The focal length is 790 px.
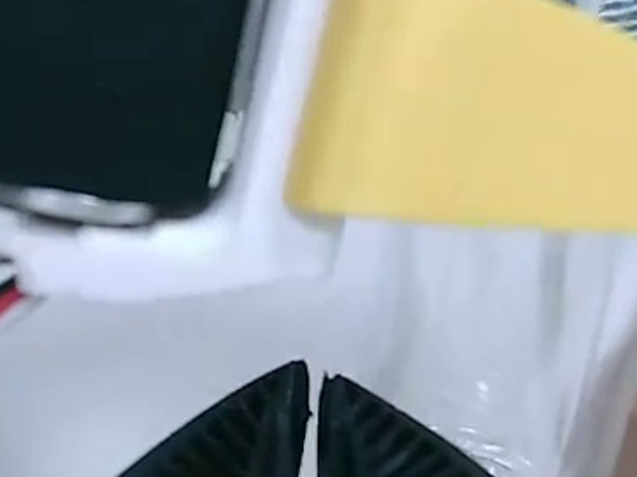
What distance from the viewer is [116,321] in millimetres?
348

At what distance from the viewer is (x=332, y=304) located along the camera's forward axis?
356 millimetres

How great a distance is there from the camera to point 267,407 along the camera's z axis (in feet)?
0.418

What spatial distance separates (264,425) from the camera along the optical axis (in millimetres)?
122

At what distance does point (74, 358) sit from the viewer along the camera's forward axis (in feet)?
1.074

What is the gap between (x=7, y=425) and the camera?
0.971 feet

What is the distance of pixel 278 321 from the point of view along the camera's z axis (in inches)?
13.60

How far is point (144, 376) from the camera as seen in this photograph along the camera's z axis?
1.041 ft
